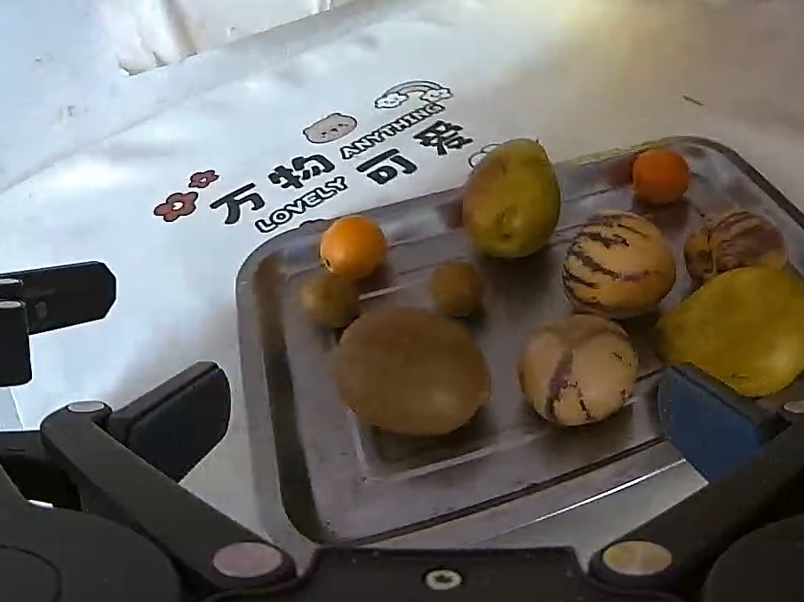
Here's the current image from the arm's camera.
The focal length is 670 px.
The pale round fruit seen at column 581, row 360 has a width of 0.048 m.
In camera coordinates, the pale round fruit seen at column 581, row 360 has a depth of 0.252 m.
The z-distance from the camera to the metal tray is 0.266 m.
